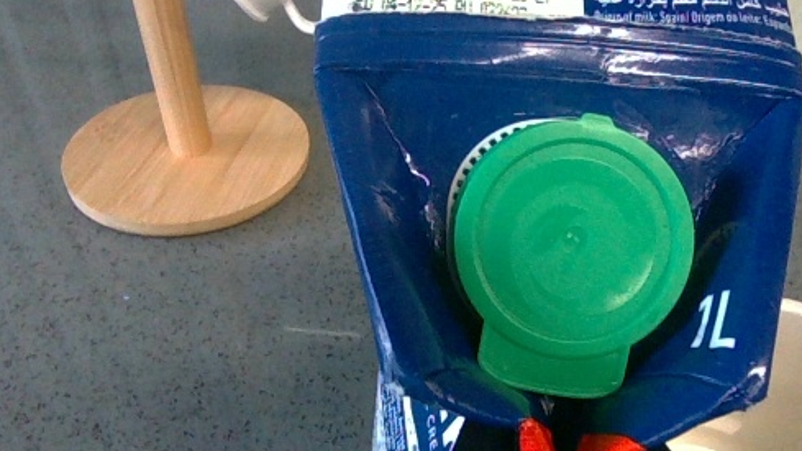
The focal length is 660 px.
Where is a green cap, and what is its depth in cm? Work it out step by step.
Location: (574, 217)
Endpoints: (557, 120), (595, 395)
Size in the image = √((595 − 557)² + (395 − 120)²) = 278 px
True size ≈ 3.3 cm
Depth = focal length × true size / size in the image = 660 × 3.3 / 278 = 7.8 cm
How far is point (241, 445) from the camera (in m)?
0.247
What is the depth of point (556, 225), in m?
0.077
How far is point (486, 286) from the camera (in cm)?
7.7
